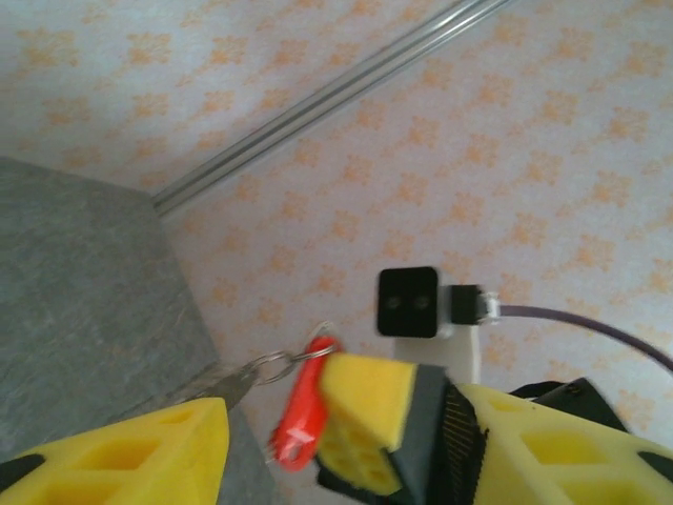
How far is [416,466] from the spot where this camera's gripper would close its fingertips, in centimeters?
9.1

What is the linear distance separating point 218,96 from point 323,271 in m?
0.314

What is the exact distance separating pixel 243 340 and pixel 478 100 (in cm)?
55.6

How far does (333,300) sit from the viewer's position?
690mm

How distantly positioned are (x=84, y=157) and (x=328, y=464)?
554 mm

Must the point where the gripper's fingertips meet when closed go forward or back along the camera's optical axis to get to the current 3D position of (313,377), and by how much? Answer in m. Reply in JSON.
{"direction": "forward", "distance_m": 0.059}

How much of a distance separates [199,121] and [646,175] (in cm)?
64.5

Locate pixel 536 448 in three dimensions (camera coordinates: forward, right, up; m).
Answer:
(0.071, 0.035, -0.034)

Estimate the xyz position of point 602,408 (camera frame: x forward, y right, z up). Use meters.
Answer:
(0.229, 0.152, -0.087)

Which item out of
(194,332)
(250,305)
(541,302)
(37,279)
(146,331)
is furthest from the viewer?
(250,305)

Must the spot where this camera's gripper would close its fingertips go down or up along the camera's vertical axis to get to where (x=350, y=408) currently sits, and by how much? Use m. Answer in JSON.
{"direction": "down", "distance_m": 0.022}

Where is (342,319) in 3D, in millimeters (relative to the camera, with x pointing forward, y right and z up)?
(685, 18, -109)

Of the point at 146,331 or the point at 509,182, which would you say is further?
the point at 509,182

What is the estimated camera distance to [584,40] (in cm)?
60.4

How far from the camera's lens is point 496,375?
24.40 inches

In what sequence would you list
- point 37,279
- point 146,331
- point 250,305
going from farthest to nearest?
1. point 250,305
2. point 146,331
3. point 37,279

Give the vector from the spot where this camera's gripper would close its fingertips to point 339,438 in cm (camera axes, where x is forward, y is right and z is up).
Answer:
(7.0, 0.2, -3.9)

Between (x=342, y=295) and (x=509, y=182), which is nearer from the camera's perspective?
(x=509, y=182)

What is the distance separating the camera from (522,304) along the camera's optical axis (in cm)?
61.4

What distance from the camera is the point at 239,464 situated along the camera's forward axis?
1.967 ft

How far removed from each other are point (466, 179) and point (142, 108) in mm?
472

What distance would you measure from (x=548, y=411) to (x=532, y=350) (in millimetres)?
601

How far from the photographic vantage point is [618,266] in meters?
0.582

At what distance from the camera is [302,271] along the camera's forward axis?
706 mm

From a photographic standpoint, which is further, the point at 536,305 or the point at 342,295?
the point at 342,295

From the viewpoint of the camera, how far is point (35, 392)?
0.386 metres

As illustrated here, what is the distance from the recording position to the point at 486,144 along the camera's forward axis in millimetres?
636
